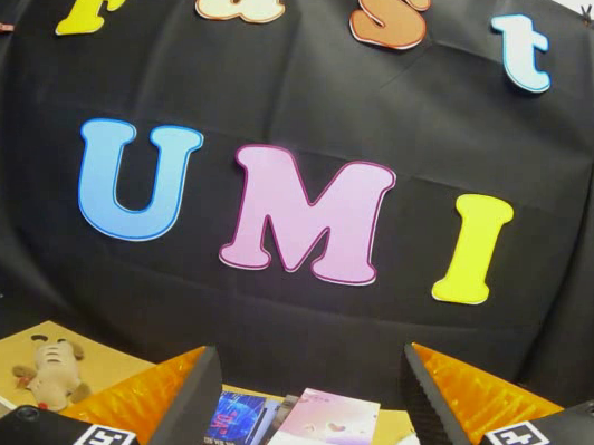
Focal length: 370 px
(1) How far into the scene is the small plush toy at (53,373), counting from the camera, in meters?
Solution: 0.552
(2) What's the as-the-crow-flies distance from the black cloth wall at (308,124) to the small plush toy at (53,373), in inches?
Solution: 32.8
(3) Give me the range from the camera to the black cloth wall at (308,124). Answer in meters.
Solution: 0.803
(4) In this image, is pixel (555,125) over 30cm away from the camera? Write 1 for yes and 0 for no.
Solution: 1
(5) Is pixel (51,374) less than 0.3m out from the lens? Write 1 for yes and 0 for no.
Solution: 0
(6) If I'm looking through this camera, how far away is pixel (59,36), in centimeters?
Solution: 83.8
